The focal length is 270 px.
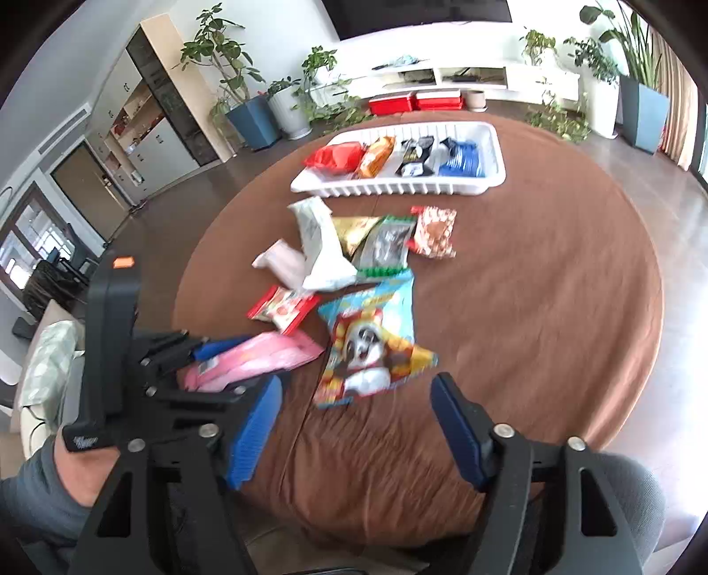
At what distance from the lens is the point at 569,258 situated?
0.19 m

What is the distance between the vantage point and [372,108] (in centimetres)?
176.9

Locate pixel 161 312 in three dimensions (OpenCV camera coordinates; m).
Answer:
(-1.268, 0.039, 1.440)

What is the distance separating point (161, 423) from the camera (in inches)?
4.31

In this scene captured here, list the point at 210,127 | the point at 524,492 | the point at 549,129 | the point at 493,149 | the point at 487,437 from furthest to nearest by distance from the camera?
1. the point at 210,127
2. the point at 549,129
3. the point at 493,149
4. the point at 487,437
5. the point at 524,492

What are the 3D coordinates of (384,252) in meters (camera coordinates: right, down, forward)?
(0.025, -0.047, 0.233)

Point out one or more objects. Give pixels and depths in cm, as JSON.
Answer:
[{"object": "white ribbed tray", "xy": [491, 177], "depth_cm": 22.9}, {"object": "small red-gold packet", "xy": [436, 232], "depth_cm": 22.9}, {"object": "brown cloth", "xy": [553, 310], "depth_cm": 16.9}, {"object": "blue panda snack bag", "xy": [372, 341], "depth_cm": 16.3}]

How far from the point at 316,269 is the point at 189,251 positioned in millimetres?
1901

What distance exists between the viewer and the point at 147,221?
8.864ft

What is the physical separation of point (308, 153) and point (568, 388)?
0.56m

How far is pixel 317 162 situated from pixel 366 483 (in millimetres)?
376

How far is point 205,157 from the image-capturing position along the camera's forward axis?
99.91 inches

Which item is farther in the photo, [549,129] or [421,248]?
[549,129]

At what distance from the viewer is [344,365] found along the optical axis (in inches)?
6.61

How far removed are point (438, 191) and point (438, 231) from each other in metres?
0.08

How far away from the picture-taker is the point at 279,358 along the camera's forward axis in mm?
196

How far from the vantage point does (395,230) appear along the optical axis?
0.24 meters
